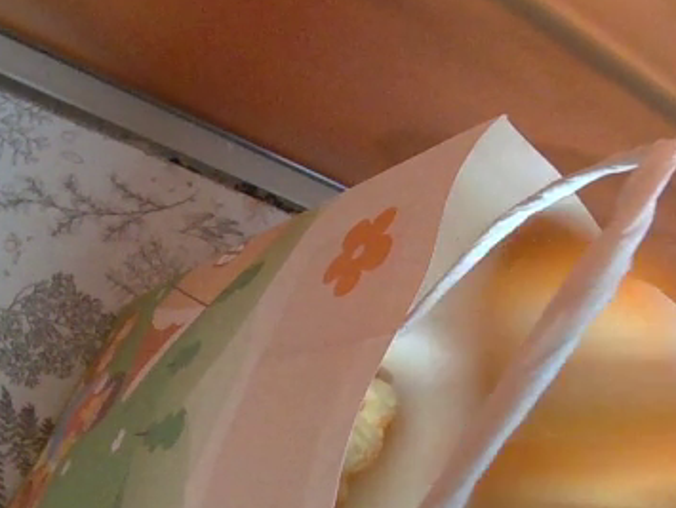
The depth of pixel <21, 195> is 37.2 centimeters.
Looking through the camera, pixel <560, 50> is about 37.0 centimeters away.
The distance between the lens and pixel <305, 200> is 48.1 centimeters.
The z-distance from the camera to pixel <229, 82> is 42.5 centimeters.
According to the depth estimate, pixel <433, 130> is 44.4 centimeters from the camera.
